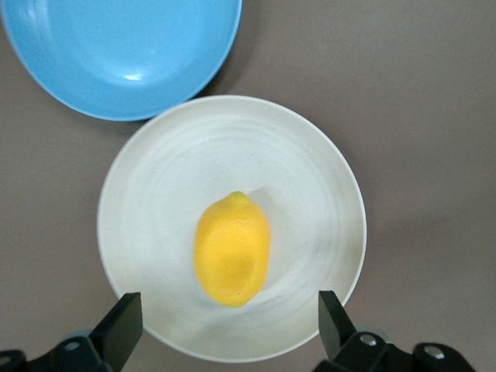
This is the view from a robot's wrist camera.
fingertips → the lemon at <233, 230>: 59 millimetres
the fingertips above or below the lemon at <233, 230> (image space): below
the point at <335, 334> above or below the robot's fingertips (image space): below
